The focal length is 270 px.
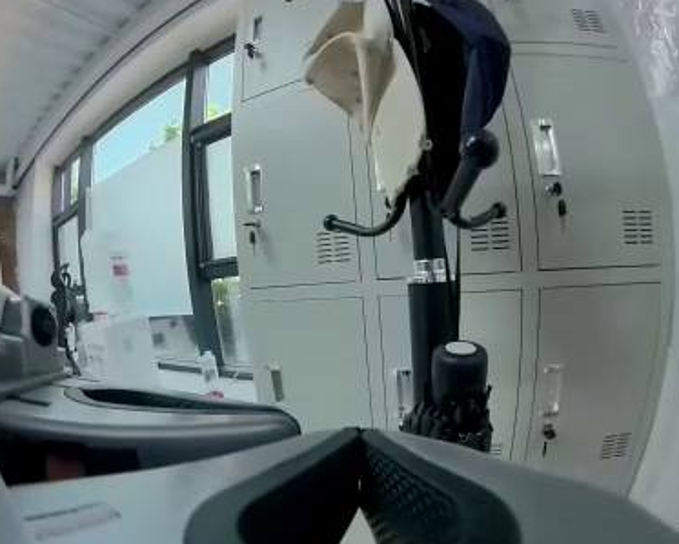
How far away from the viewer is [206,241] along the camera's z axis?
153.7 centimetres

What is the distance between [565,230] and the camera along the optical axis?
37.9 centimetres

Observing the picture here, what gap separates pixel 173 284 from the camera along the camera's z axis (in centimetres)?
165.4

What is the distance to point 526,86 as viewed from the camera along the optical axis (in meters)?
0.39

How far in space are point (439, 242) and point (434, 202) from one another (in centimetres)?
4.0

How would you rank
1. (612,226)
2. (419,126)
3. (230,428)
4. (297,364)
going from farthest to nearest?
(297,364) → (612,226) → (419,126) → (230,428)

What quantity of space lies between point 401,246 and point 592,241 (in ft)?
1.12

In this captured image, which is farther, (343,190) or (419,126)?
(343,190)

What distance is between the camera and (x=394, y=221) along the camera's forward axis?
0.946ft

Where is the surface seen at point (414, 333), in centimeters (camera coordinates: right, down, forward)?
(7.4, 6.1, 26.1)

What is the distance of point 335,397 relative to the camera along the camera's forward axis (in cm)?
53.9

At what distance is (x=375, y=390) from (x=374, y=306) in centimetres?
17.0

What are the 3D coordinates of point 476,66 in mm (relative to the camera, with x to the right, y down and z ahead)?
(120, -194, 207)

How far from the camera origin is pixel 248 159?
59.0 cm

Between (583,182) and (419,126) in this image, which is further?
(583,182)

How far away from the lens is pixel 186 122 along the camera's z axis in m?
1.51

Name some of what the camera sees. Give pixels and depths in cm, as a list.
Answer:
- folded black umbrella [456, 392]: 17.5 cm

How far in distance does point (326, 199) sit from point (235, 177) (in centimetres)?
23.7
